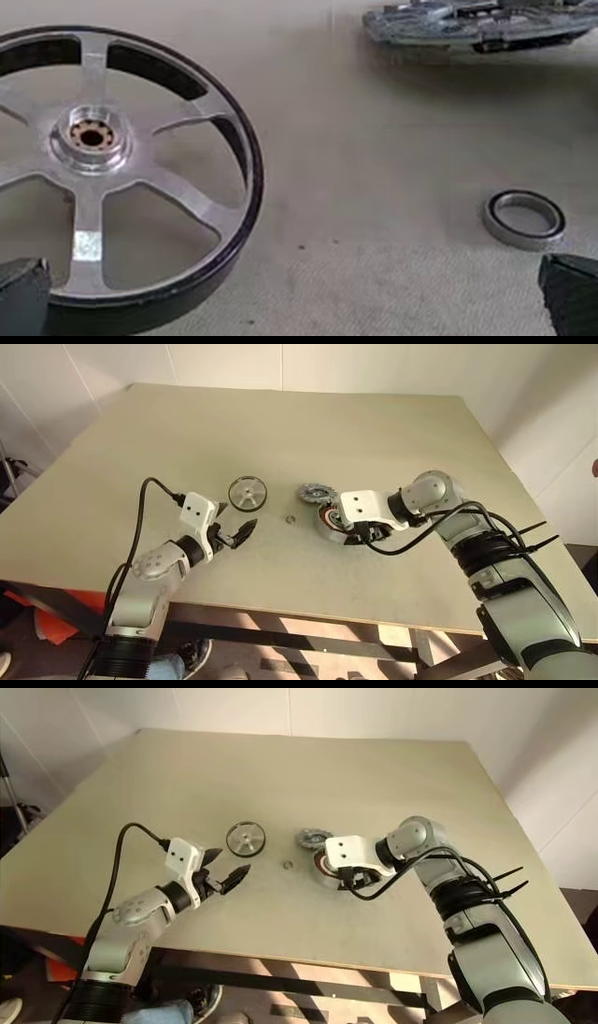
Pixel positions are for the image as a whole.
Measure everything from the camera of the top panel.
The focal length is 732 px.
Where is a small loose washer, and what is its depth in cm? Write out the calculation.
Position in the image: (523, 218)
Opposite edges: (482, 205), (562, 232)
Size in the image = sqrt((562 - 482)**2 + (232 - 205)**2) = 84 px
Physical size ~ 2.0 cm
Depth = focal length * physical size / size in the image = 732 * 2.0 / 84 = 17.4 cm
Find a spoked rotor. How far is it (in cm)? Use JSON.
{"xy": [84, 176], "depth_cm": 15.1}
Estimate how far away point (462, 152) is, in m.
0.20
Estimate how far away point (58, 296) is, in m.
0.14
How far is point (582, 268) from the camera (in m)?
0.09
